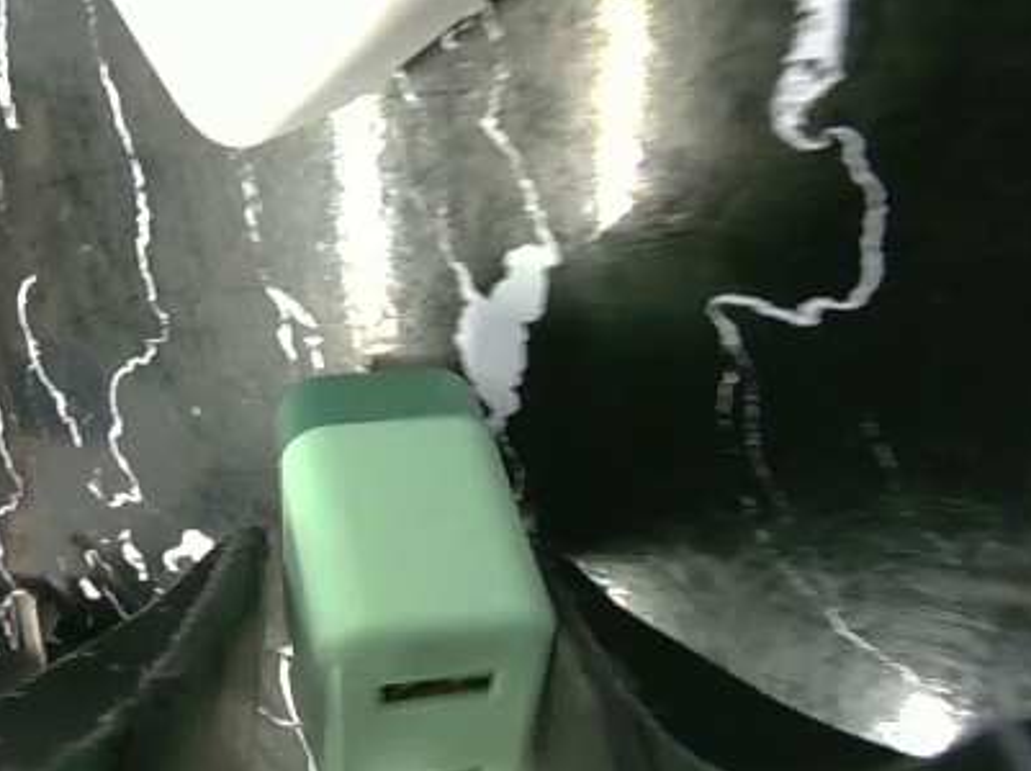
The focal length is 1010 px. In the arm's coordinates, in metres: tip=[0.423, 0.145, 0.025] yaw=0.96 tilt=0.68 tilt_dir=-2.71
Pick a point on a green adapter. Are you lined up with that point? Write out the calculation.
Green adapter: pixel (422, 623)
Where the gripper would land if lowered vertically: (383, 548)
Gap right in the picture: about 0.027 m
Gap up in the picture: about 0.021 m, after correcting for the viewing angle (in raw pixels, the point is below the landing spot)
Picture right, in the arm's axes = (cos(yaw), sin(yaw)) = (cos(0.96), sin(0.96)) = (0.574, 0.819)
Picture up, in the arm's axes = (-sin(yaw), cos(yaw)) = (-0.819, 0.574)
Move = gap right * picture right + gap up * picture up = 0.027 * (0.574, 0.819) + 0.021 * (-0.819, 0.574) = (-0.002, 0.034) m
Target = tip + move = (0.423, 0.145) + (-0.002, 0.034) = (0.421, 0.179) m
Distance to move = sqrt((-0.002)^2 + 0.034^2) = 0.034 m
Lined up (within 0.02 m)? 0.034 >= 0.02, so no
